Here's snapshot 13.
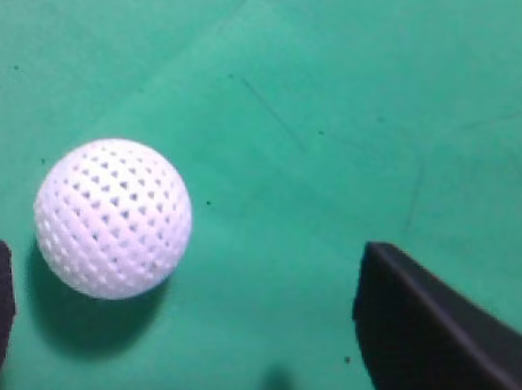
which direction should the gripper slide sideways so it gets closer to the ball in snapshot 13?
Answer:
Left
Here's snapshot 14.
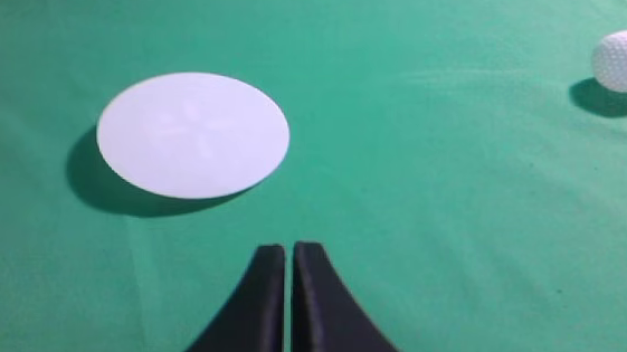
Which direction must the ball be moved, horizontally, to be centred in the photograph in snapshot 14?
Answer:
Left
